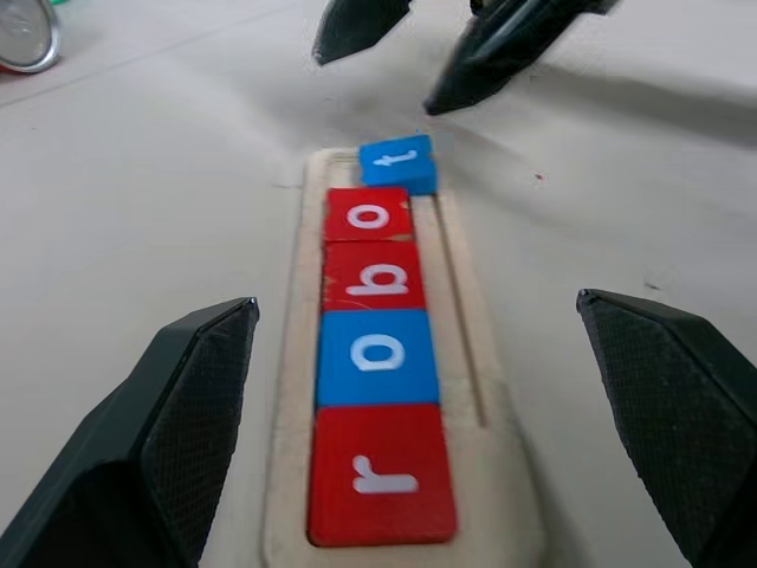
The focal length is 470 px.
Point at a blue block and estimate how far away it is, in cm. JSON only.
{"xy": [376, 352], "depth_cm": 13.2}
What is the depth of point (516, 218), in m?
0.189
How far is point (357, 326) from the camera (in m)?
0.138
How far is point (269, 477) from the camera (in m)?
0.117
